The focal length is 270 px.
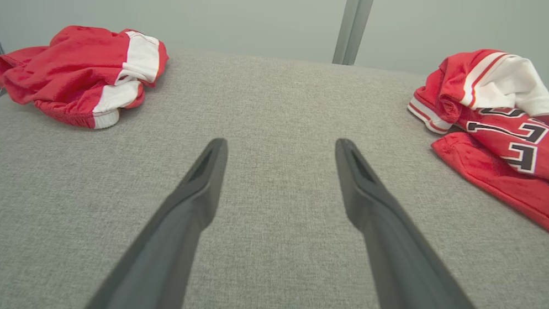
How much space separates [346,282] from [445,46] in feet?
2.713

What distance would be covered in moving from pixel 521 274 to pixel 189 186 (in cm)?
24.8

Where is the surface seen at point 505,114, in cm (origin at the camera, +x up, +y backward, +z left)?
(4.1, -26.6, -23.5)

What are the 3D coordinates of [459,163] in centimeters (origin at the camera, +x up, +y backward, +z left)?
(-0.8, -25.7, -17.7)

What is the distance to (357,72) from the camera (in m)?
0.435

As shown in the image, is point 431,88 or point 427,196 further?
point 431,88

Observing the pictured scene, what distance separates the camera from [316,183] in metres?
0.233

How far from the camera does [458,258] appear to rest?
0.200m

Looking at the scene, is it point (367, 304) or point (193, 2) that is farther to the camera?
point (193, 2)

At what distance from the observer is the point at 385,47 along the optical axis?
75.9 centimetres

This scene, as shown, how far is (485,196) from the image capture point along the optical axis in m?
0.241

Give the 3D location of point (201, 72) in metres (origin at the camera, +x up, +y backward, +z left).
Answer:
(0.114, -0.366, 0.100)

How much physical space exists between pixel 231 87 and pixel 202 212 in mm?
277

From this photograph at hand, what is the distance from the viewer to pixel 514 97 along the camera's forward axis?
26.7cm

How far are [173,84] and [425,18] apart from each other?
714mm

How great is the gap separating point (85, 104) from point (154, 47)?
14.7 centimetres

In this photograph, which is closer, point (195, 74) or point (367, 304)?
point (367, 304)

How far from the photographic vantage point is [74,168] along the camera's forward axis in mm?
221

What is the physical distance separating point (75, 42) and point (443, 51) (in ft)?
2.884

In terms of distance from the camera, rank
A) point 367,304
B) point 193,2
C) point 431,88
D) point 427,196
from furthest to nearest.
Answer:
1. point 193,2
2. point 431,88
3. point 427,196
4. point 367,304

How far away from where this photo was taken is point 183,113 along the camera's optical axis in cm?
28.6

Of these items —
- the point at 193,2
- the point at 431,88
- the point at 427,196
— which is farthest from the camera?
the point at 193,2

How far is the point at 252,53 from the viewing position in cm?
75.4
